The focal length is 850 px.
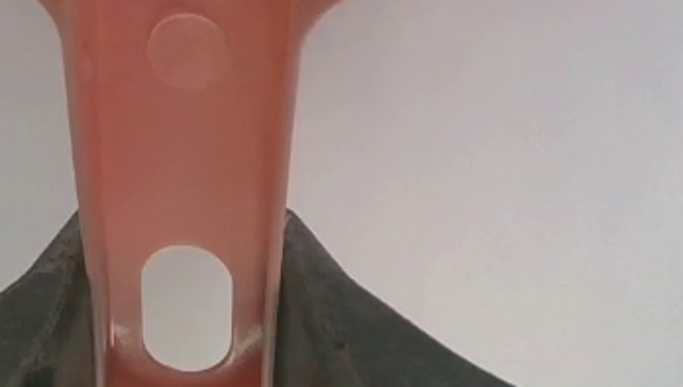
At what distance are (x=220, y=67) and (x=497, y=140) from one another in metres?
0.088

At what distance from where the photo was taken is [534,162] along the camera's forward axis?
0.176 metres

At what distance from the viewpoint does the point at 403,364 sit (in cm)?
8.1

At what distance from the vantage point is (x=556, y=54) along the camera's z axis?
16.9cm

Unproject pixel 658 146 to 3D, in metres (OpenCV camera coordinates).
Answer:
(0.061, -0.010, 0.178)

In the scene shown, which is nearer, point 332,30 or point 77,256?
point 77,256

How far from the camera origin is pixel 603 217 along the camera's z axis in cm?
18.2

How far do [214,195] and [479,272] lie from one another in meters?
0.090

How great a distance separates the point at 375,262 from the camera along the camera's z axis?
17.9 cm

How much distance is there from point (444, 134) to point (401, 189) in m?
0.014

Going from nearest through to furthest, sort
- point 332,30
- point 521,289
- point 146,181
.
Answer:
point 146,181 → point 332,30 → point 521,289

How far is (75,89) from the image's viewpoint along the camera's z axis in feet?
0.310

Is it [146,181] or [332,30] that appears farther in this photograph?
[332,30]

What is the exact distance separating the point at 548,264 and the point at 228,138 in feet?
0.332

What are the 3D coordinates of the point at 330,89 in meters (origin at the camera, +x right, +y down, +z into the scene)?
(-0.003, -0.020, 0.165)

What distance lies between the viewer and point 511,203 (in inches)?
7.03

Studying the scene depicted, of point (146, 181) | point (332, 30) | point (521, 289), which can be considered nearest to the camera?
point (146, 181)

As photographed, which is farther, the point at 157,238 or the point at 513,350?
the point at 513,350

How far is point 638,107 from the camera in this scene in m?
0.175

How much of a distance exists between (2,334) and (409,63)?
0.103m

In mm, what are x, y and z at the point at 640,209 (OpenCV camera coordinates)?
(59, 3, 183)

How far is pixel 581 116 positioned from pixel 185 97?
99mm

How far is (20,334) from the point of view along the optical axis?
0.083m
